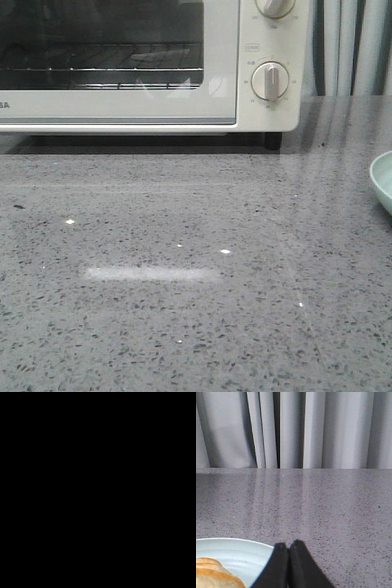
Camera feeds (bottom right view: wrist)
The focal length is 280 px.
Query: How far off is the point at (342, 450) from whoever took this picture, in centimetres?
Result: 70.6 cm.
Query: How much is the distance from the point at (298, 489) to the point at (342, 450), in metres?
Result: 0.233 m.
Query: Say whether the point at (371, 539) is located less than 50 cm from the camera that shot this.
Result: Yes.
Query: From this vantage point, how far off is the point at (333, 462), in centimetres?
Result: 71.9 cm.
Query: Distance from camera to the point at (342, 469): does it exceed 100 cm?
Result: No.
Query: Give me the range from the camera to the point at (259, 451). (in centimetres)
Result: 66.7 cm.
